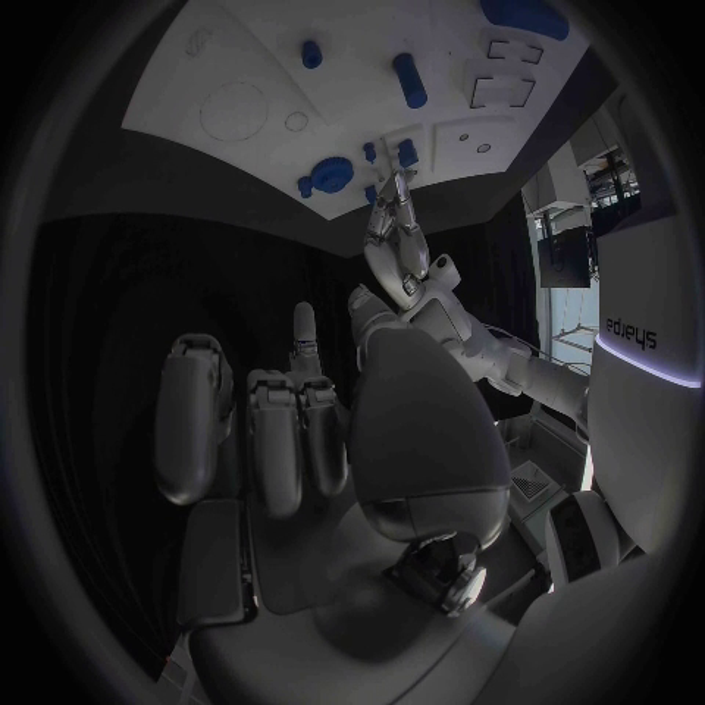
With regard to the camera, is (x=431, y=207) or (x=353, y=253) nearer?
(x=431, y=207)

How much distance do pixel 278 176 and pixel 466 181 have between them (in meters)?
0.356

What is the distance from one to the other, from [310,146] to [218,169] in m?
0.112

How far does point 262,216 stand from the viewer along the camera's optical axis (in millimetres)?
309

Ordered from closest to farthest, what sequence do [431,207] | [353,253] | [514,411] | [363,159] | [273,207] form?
1. [363,159]
2. [273,207]
3. [431,207]
4. [353,253]
5. [514,411]

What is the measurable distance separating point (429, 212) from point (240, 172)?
469mm

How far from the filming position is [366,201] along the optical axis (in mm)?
355

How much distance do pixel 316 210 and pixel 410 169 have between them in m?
0.188

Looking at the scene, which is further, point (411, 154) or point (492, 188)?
point (492, 188)

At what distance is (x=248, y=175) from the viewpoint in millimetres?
195

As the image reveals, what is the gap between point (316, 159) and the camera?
0.206 meters

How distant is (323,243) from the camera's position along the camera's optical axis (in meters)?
0.564

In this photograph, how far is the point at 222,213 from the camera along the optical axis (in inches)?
9.86

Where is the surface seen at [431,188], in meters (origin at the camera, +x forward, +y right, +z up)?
(0.334, 0.173, 0.271)

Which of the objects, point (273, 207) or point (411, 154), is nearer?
point (411, 154)

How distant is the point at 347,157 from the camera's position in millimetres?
218

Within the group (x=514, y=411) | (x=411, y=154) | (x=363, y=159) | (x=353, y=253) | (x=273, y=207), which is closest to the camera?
(x=411, y=154)

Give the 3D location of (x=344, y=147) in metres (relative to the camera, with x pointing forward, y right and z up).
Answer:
(0.196, -0.004, 0.206)

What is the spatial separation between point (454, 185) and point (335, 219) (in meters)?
0.271

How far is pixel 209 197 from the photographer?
20.1 cm

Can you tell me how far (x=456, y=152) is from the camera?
8.09 inches

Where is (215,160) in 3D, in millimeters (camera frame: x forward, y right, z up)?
(148, -147, 170)

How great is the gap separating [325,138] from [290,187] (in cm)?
9.6
